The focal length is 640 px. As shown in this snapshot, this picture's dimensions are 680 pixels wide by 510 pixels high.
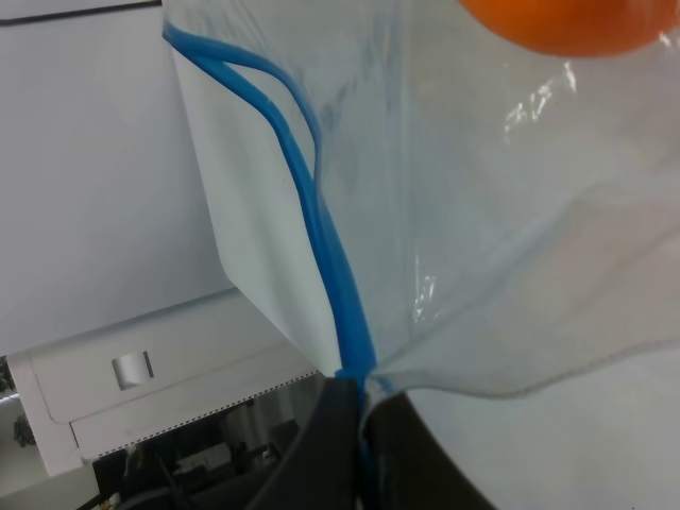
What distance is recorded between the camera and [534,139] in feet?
0.912

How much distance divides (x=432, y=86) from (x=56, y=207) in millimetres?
557

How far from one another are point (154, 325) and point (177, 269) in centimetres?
46.7

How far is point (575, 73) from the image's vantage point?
0.254m

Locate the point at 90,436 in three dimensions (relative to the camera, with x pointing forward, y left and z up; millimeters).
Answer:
(1314, 501, -359)

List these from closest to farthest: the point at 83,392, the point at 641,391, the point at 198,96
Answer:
the point at 641,391
the point at 198,96
the point at 83,392

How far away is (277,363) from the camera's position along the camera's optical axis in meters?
1.409

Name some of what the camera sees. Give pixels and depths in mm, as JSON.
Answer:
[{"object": "bag", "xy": [499, 244], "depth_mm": 306}]

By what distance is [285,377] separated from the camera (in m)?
1.434

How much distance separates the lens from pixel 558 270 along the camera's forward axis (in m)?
0.281

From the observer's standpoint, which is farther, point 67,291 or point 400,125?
point 67,291

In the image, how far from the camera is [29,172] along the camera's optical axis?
0.715 m

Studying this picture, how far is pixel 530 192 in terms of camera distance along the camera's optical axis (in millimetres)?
285

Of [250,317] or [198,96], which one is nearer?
[198,96]

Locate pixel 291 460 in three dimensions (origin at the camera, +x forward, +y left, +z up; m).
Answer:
(0.088, 0.006, -0.027)

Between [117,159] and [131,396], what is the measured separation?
0.704 m

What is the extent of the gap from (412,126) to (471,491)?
0.944 feet

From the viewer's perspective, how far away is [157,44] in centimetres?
71.4
